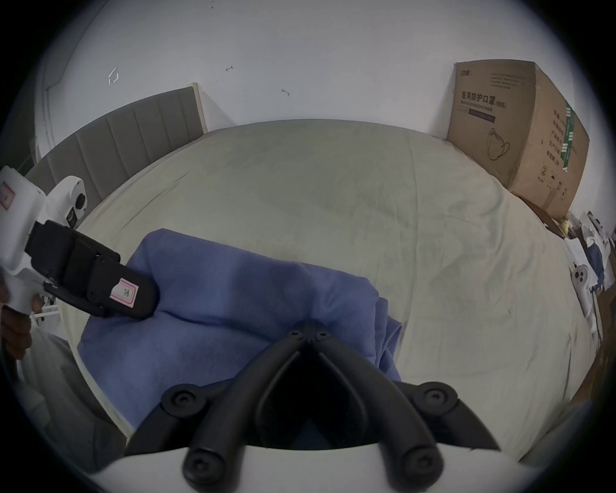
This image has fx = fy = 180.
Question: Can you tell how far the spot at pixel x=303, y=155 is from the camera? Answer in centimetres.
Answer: about 36.6 cm

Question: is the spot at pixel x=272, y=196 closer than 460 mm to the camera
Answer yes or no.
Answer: yes

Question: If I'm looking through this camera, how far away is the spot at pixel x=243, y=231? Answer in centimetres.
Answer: about 20.1 cm

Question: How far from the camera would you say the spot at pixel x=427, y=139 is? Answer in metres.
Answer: about 0.598 m

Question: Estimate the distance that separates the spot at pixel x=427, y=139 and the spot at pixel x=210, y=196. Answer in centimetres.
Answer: about 85.7 cm

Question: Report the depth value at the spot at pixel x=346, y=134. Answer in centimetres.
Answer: about 52.3 cm

